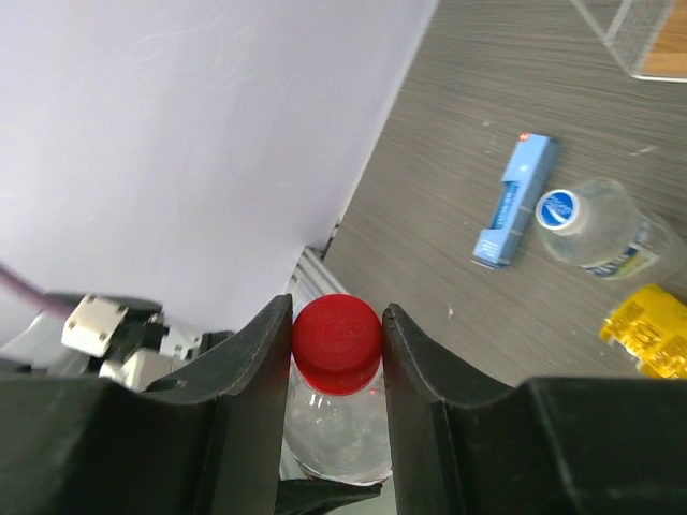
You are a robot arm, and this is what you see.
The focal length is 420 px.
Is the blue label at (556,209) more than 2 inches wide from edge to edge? no
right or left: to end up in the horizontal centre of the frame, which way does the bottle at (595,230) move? left
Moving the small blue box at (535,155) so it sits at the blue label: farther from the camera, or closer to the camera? closer
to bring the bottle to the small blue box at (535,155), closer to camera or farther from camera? farther
